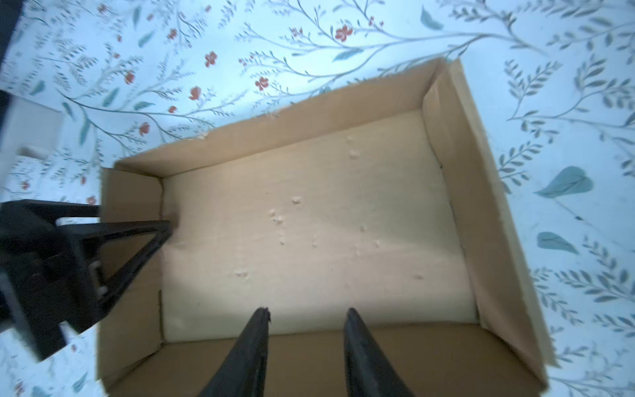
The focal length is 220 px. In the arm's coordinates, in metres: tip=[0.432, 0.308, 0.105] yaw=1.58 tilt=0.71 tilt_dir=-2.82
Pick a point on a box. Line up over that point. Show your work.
Box: pixel (336, 203)
Going straight down, the gripper lands at: (332, 282)
Error right in the picture ≈ 0.005 m
Error up in the picture ≈ 0.061 m
Picture right, in the arm's axes = (cos(yaw), sin(yaw)) = (cos(1.58), sin(1.58)) = (-0.009, 1.000)
Picture up, in the arm's axes = (-sin(yaw), cos(yaw)) = (-1.000, -0.009)
Move = error right × picture right + error up × picture up = 0.005 × (-0.009, 1.000) + 0.061 × (-1.000, -0.009) = (-0.061, 0.004) m
Target = tip + move = (0.432, 0.308) + (-0.061, 0.004) = (0.371, 0.312) m
Length of the move = √((-0.061)² + 0.004²) = 0.061 m
Lined up already (within 0.02 m)? 0.061 ≥ 0.02, so no
